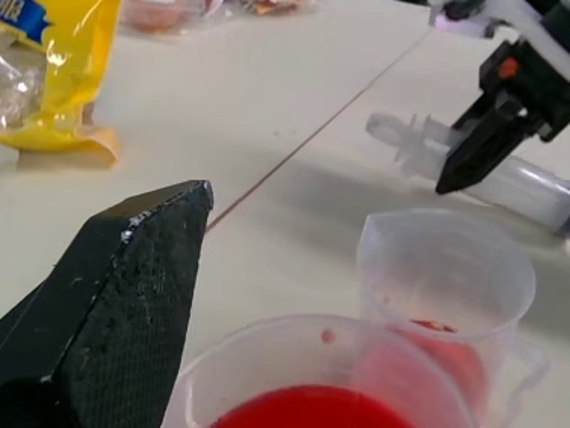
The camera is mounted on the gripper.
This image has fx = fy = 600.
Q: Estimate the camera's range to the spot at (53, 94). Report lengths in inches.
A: 16.8 inches.
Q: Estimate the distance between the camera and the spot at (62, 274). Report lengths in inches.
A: 2.8 inches.
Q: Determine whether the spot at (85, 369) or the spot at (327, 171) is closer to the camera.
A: The spot at (85, 369).
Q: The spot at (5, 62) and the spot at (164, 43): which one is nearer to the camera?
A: The spot at (5, 62).
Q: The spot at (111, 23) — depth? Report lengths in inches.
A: 17.4 inches.
